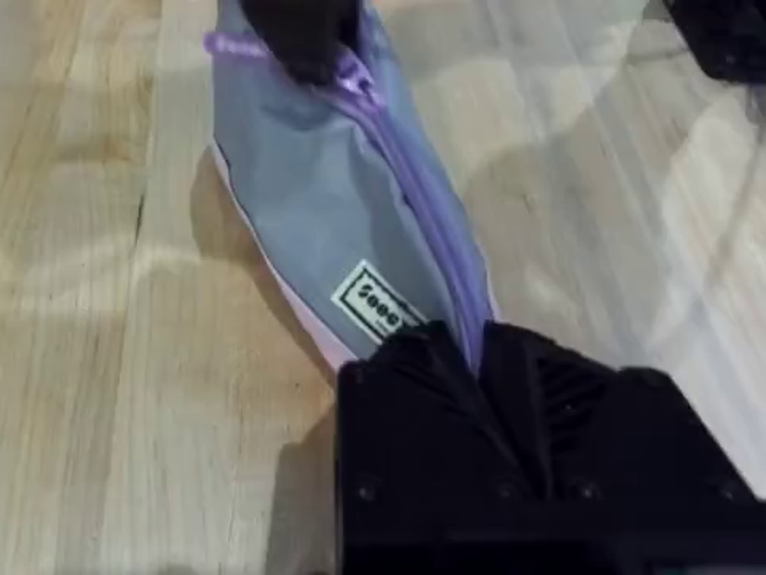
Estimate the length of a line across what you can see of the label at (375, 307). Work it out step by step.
True span ≈ 1.7 cm
Opposite edges: (358, 325), (393, 290)
Span in pixels = sqrt((393 - 358)^2 + (325 - 290)^2) = 49 px
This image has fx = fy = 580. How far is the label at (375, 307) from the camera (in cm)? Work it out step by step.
Depth = focal length * true span / span in pixels = 580 * 1.7 / 49 = 20.1 cm
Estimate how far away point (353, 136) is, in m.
0.20
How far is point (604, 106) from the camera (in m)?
0.38
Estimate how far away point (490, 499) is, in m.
0.12
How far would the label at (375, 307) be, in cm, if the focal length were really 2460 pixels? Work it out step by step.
Depth = focal length * true span / span in pixels = 2460 * 1.7 / 49 = 85.3 cm
